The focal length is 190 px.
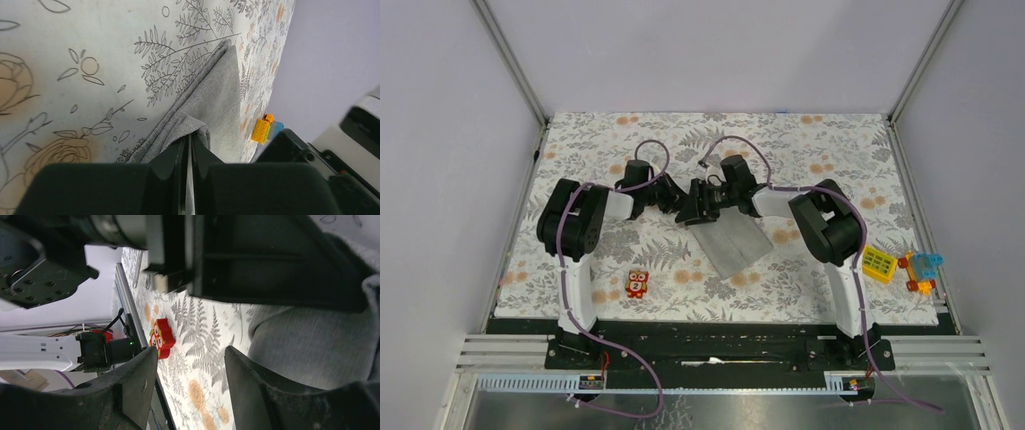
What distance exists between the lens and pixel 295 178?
1.27 inches

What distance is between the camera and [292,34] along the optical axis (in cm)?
64.7

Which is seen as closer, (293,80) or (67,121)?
(67,121)

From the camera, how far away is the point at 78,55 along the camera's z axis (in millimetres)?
74

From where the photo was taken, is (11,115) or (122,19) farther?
(122,19)

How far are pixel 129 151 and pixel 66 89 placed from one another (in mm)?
54

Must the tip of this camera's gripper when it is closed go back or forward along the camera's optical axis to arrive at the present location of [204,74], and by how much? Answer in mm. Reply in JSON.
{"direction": "forward", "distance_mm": 23}

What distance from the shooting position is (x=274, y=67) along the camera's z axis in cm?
57.7

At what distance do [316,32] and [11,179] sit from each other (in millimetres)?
771

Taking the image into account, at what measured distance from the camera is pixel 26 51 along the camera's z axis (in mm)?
60

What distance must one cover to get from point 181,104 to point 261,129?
0.451 metres

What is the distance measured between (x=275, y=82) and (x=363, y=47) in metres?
0.261

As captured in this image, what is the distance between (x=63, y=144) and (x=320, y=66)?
0.753 m

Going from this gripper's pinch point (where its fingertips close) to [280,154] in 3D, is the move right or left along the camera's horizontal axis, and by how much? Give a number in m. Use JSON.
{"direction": "right", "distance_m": 0.072}

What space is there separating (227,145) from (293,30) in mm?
574

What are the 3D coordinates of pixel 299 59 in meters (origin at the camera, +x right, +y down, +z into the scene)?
(0.374, -0.171, 0.657)

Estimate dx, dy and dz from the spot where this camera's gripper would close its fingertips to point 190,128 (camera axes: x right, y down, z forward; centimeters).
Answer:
(0.2, -0.6, -1.3)

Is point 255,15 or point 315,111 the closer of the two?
point 255,15

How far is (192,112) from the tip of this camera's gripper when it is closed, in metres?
0.023

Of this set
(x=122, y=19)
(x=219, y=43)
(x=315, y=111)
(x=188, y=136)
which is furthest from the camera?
(x=315, y=111)

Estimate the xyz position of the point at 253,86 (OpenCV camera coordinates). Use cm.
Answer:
(12.6, -4.5, 38.4)

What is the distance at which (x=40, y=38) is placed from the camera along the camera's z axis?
62 millimetres

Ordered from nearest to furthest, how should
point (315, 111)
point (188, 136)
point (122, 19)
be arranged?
point (122, 19) < point (188, 136) < point (315, 111)

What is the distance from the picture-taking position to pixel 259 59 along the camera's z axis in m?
0.357

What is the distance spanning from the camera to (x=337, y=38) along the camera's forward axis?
1.945 feet

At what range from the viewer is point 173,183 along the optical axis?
0.076 m

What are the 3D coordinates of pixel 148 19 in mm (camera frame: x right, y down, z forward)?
(-22, -47, 100)
